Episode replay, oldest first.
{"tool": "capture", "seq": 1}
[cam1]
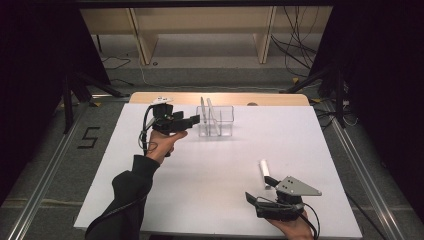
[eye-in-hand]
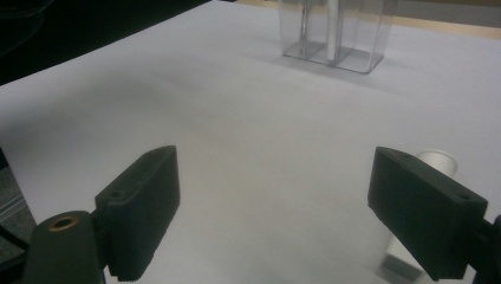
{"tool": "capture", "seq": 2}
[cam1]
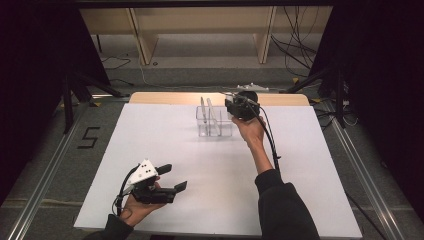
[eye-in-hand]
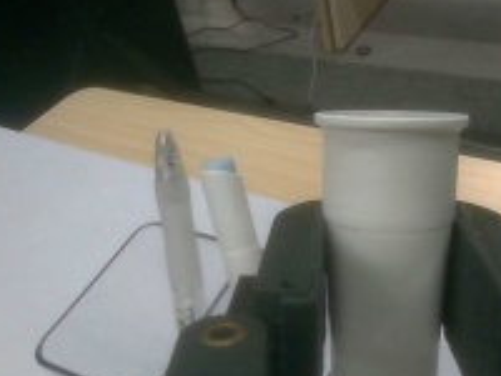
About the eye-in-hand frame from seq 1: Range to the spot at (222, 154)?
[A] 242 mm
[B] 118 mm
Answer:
[A] 242 mm
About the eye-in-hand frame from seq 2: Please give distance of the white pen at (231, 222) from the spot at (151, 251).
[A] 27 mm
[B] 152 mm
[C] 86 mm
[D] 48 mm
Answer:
[D] 48 mm
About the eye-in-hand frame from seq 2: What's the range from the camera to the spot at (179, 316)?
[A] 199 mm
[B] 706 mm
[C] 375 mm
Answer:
[A] 199 mm
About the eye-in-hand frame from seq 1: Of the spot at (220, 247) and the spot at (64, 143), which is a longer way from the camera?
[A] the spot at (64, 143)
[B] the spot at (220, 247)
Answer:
[A] the spot at (64, 143)
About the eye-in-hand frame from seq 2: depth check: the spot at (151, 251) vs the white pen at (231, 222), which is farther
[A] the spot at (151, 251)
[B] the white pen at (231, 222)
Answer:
[A] the spot at (151, 251)
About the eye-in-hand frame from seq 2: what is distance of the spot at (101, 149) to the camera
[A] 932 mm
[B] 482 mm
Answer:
[B] 482 mm
